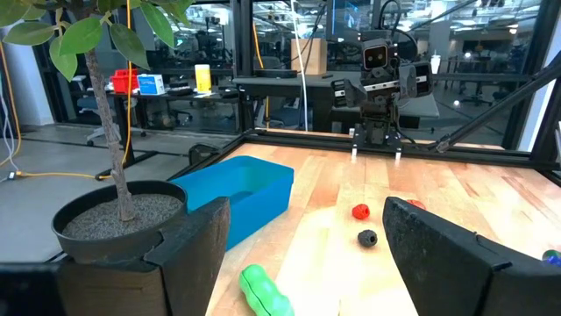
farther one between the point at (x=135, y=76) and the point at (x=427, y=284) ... the point at (x=135, y=76)
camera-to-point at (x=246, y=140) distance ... 82.0cm
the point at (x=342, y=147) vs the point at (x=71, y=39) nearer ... the point at (x=71, y=39)
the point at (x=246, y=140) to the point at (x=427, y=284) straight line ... 76.0cm
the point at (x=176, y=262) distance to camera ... 6.3cm
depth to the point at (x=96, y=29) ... 19.5cm
